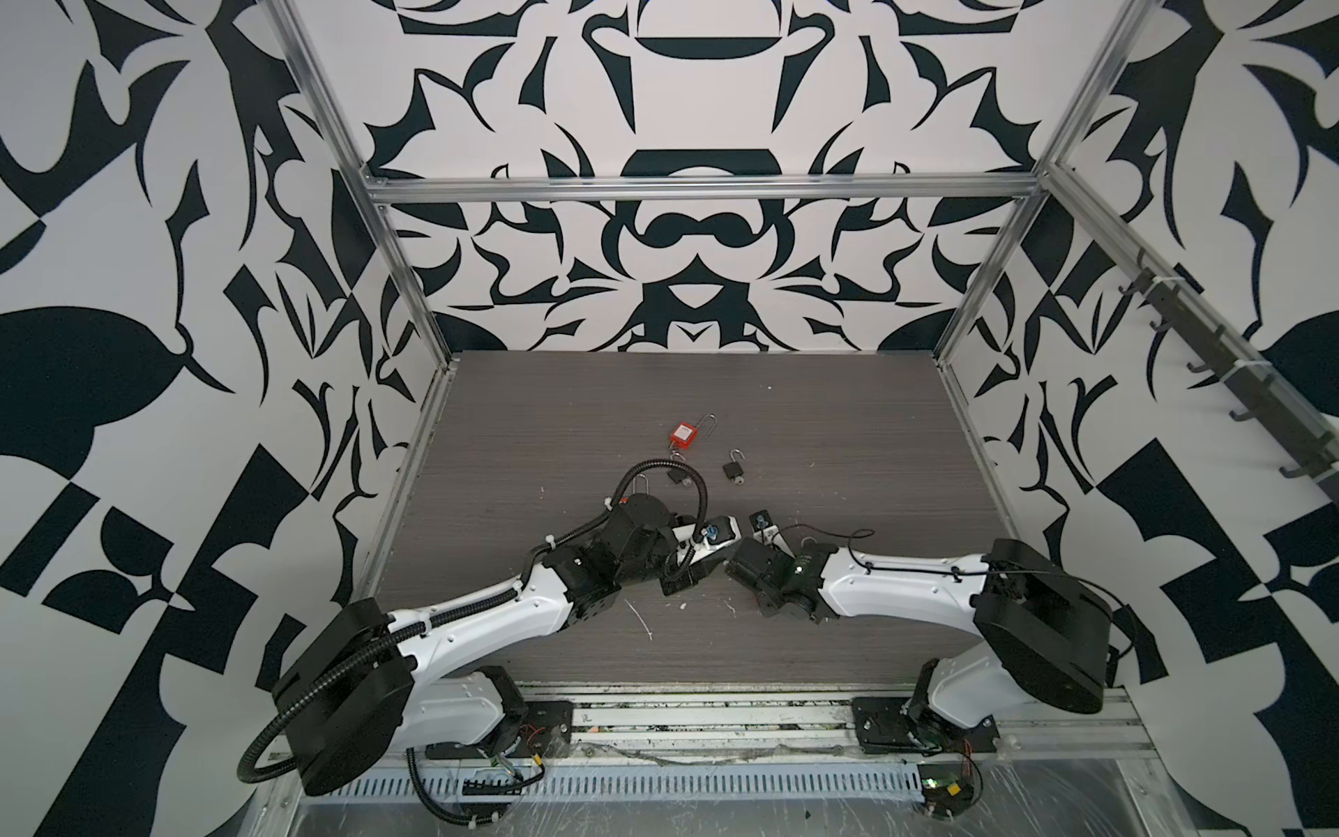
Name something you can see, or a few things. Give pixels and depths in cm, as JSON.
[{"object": "black padlock", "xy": [734, 469], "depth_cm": 104.4}, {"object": "red padlock", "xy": [682, 435], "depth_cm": 107.7}, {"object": "black padlock", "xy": [679, 473], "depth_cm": 103.3}, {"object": "white cable duct", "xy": [738, 780], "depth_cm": 71.7}]
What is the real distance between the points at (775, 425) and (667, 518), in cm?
55.9
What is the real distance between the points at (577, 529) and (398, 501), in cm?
59.1
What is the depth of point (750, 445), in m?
1.065
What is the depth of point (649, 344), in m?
1.267
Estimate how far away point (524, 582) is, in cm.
54.6
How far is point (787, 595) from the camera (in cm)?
64.6
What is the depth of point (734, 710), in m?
0.781
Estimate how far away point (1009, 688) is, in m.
0.519
